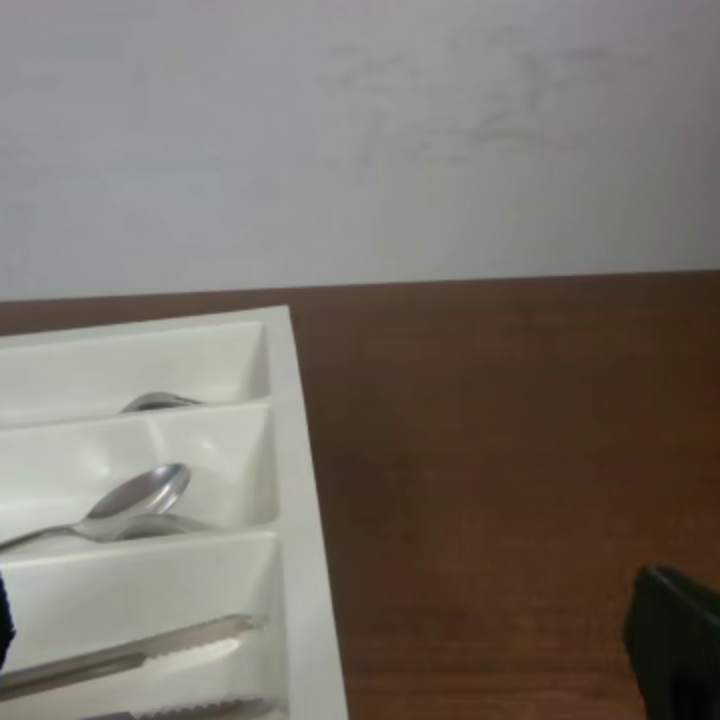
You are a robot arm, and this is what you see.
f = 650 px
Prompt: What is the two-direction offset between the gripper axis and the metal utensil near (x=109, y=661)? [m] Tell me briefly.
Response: You'd move 0.087 meters to the left and 0.161 meters down.

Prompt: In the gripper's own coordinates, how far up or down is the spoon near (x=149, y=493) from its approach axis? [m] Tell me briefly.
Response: It's 0.137 meters down.

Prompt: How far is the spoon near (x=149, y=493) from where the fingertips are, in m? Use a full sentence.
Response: From the fingertips, the distance to the spoon near (x=149, y=493) comes to 0.266 meters.

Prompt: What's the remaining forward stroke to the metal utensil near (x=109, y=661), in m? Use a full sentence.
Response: For the fingertips to be even with the metal utensil near (x=109, y=661), the arm must advance 0.125 meters.

